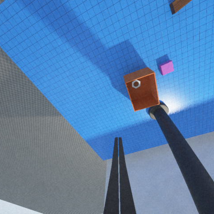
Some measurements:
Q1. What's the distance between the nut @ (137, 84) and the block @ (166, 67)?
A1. 118 millimetres.

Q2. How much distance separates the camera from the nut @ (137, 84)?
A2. 398 millimetres.

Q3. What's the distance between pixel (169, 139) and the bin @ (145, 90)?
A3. 208 millimetres.

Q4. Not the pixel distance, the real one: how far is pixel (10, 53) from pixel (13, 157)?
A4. 2328 millimetres.

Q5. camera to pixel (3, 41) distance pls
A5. 371 millimetres.

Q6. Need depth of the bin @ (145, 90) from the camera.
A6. 417 millimetres.

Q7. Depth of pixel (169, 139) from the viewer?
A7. 307 millimetres.

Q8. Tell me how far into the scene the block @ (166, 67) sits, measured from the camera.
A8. 345 millimetres.

